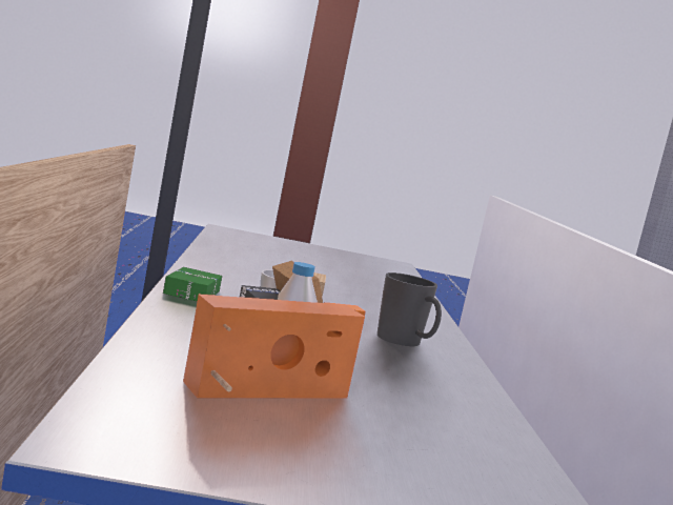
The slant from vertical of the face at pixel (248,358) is 0°.
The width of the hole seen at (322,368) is 2.3 cm.
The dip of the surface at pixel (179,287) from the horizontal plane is 90°.
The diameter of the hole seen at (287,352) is 4.8 cm.
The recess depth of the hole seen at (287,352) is 1.6 cm.
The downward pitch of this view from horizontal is 9°.
